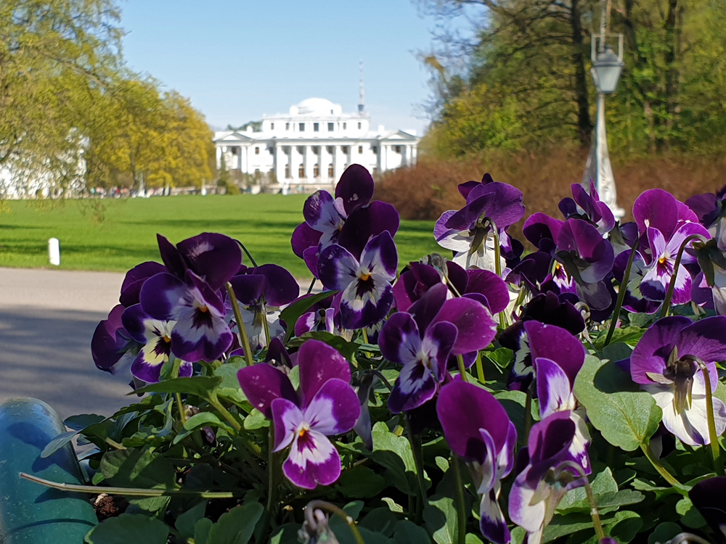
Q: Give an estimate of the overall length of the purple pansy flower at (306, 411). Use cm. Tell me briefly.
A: 5.7 centimetres or so.
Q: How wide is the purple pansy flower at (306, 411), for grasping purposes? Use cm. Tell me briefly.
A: 3.9 centimetres or so.
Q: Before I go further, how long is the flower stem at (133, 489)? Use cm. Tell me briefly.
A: About 9.7 centimetres.
